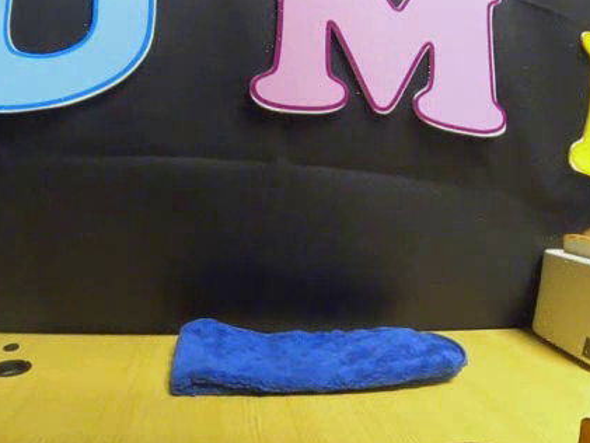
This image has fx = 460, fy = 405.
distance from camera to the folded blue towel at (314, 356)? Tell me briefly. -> Close to 50.2 cm.
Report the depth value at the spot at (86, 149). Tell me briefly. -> Somewhere near 48.4 cm.
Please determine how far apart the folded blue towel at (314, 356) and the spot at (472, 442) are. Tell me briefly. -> Around 22.7 cm.
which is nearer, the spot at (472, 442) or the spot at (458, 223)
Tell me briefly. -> Should be the spot at (472, 442).
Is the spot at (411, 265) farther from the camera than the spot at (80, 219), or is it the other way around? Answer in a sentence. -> The spot at (411, 265) is more distant.
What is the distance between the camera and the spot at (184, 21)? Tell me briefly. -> Approximately 48.0 cm.
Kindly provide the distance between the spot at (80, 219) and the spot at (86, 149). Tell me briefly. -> approx 10.0 cm
